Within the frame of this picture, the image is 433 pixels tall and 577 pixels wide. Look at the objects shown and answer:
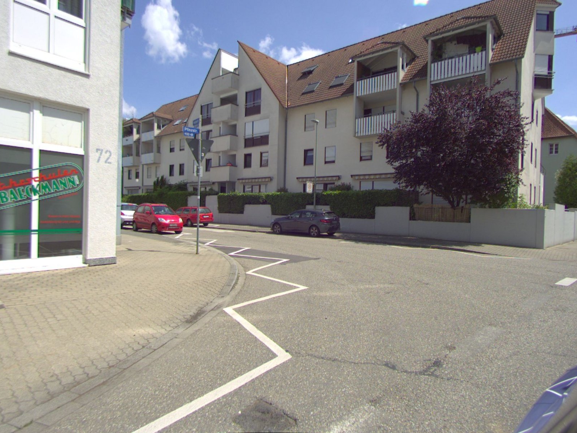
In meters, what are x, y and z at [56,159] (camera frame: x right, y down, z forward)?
(-4.86, -1.14, 7.22)

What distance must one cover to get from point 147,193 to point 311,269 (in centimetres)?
3179

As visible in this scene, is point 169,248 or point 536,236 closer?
point 169,248

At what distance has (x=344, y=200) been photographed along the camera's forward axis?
2219cm

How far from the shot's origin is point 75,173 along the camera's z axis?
7.52 metres

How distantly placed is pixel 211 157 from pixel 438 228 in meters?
22.7

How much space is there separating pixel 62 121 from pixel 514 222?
59.3 feet

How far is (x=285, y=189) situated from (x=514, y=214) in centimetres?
1606

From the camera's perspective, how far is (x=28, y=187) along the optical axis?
6835mm

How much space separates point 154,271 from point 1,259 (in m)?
2.79

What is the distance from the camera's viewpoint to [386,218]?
20762 mm

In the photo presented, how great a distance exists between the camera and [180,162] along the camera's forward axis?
130 ft

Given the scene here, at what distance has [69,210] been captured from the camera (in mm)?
7468

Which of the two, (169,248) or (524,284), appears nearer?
(524,284)

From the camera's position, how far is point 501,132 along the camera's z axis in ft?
54.4

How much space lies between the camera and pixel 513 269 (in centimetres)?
983

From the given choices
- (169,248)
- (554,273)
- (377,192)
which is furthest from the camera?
(377,192)

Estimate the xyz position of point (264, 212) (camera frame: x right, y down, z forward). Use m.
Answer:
(-1.81, -0.27, 26.57)

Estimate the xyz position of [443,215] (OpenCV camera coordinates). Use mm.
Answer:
(7989, -60, 18999)

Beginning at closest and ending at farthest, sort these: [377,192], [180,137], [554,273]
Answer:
[554,273], [377,192], [180,137]

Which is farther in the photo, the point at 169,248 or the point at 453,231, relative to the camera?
the point at 453,231

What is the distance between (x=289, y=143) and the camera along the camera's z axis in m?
29.9

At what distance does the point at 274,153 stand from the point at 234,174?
4.80 meters
